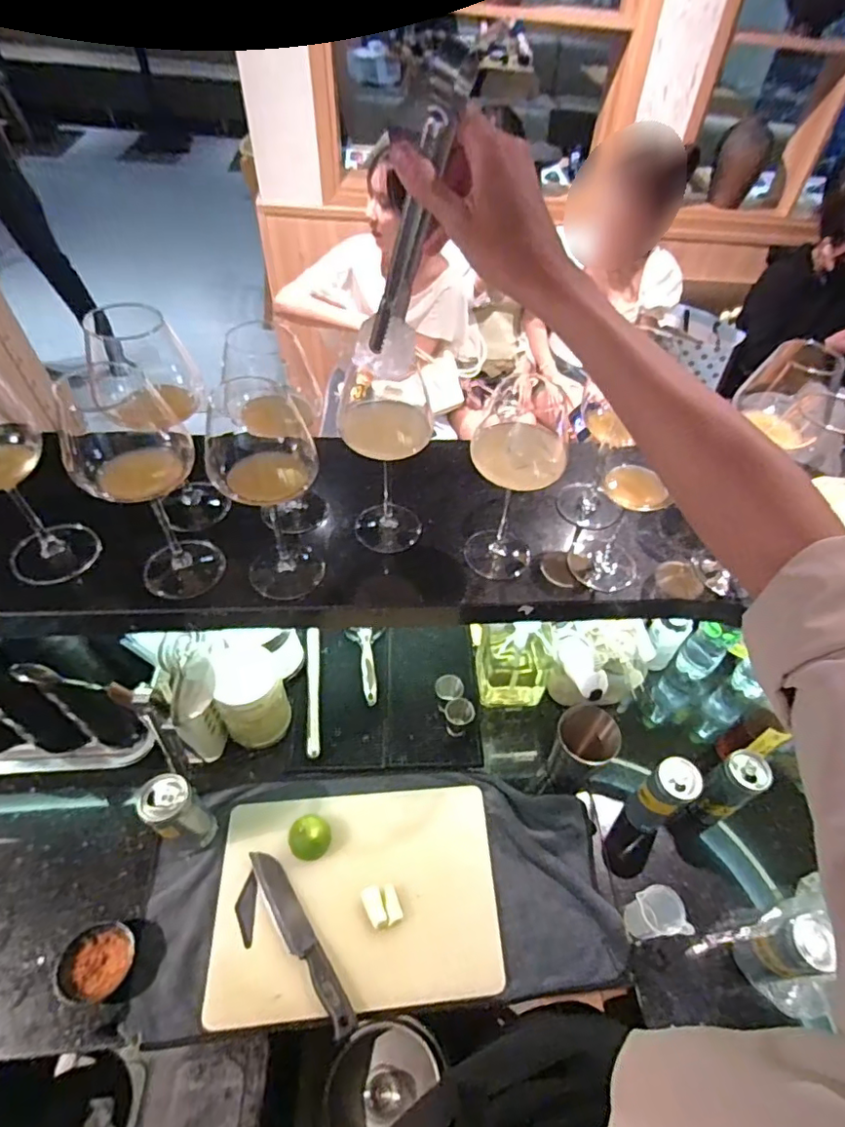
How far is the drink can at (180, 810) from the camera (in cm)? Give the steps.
Endpoints: (150, 779), (203, 848)
Actual span ≈ 10.6 cm
Span in the image = √((203 - 150)² + (848 - 779)²) = 87 px
Focal length ≈ 550 px
Distance = focal length × actual span / span in the image = 550 × 10.6 / 87 = 67.0 cm
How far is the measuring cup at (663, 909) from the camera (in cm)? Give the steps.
Endpoints: (624, 926), (693, 926)
Actual span ≈ 8.7 cm
Span in the image = 693 - 624 = 69 px
Distance = focal length × actual span / span in the image = 550 × 8.7 / 69 = 69.3 cm
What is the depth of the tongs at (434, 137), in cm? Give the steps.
Endpoints: (460, 39), (368, 347)
Actual span ≈ 23.2 cm
Span in the image = √((460 - 368)² + (347 - 39)²) = 321 px
Distance = focal length × actual span / span in the image = 550 × 23.2 / 321 = 39.8 cm
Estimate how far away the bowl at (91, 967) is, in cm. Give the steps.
Endpoints: (95, 926), (95, 1004)
Actual span ≈ 9.1 cm
Span in the image = 1004 - 926 = 78 px
Distance = focal length × actual span / span in the image = 550 × 9.1 / 78 = 64.2 cm
